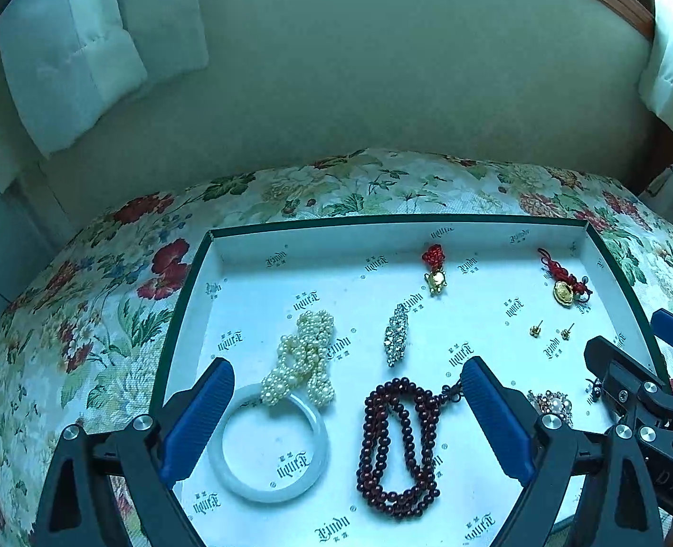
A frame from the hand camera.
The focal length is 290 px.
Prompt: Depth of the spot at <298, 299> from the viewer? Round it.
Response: 20 cm

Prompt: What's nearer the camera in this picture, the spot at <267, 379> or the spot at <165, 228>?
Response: The spot at <267, 379>

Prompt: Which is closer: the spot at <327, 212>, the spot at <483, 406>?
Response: The spot at <483, 406>

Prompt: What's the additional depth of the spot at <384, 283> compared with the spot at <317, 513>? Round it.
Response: 9 cm

